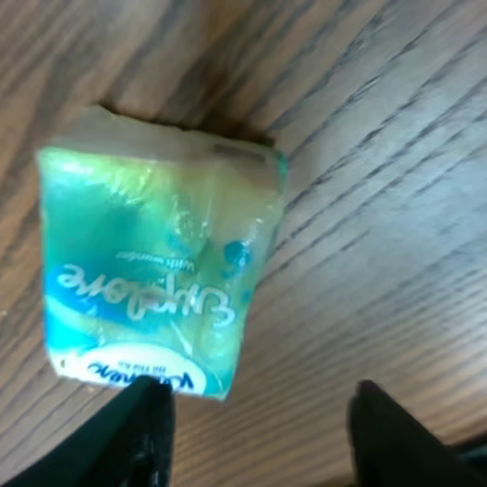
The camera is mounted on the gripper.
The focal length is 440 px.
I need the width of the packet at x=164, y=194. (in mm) 48 mm
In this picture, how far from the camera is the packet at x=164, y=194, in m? 0.090 m
